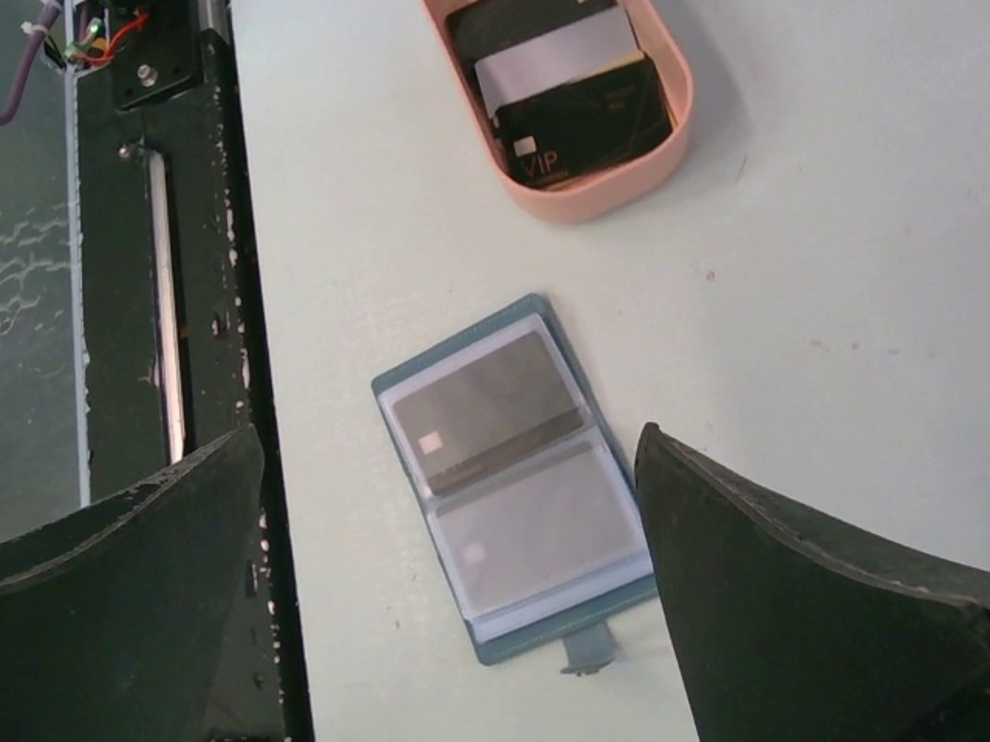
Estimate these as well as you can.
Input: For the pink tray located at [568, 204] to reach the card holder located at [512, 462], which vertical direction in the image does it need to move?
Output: down
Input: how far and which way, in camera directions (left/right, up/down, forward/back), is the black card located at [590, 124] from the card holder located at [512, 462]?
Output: 1.7 inches right / 6.9 inches up / 0.9 inches forward
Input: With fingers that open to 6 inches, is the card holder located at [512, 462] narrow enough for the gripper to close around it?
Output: yes
